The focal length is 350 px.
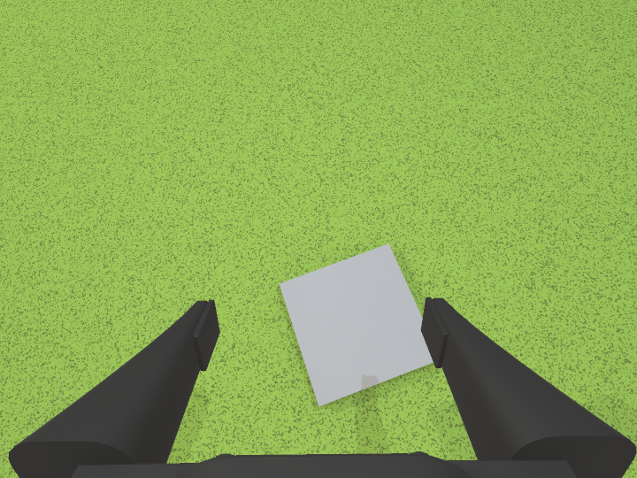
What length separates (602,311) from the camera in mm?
191

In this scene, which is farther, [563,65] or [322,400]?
[563,65]

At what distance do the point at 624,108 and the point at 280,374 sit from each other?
0.915 ft

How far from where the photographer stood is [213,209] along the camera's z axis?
0.745 ft

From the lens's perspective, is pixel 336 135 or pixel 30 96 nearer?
pixel 336 135

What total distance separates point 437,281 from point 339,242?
6.2cm

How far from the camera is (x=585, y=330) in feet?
0.618

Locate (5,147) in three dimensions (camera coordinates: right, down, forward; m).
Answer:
(-0.230, -0.067, 0.255)

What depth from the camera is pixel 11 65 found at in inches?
11.07

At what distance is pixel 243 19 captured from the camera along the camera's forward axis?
280 millimetres

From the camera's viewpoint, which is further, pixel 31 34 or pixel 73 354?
pixel 31 34

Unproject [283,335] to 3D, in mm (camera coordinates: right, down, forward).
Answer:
(-20, 55, 198)

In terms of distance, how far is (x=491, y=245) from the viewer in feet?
0.679

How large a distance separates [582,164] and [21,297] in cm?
36.3

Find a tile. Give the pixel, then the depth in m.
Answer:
(356,324), 0.189 m

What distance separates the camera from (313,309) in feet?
0.635

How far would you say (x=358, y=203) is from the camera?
221mm

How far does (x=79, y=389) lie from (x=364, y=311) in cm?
16.7
